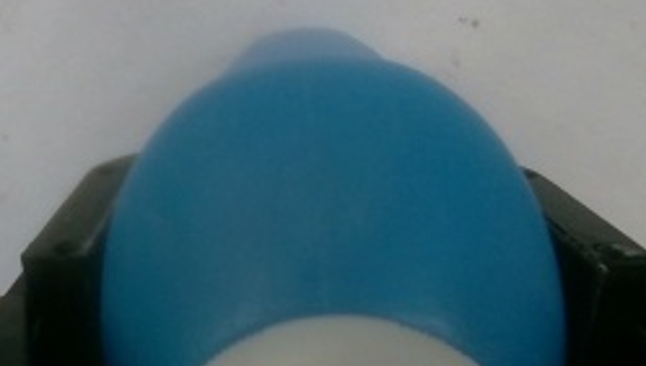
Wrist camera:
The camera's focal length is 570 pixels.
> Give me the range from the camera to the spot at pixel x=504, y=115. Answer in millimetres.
218 mm
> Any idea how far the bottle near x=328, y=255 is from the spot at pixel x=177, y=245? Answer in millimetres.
19 mm
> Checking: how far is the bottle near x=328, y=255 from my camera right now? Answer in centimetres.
6.8 cm
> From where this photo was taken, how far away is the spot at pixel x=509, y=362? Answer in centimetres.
7.1 cm
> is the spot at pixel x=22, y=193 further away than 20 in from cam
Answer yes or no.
no
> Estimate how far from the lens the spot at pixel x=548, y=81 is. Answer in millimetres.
216 mm
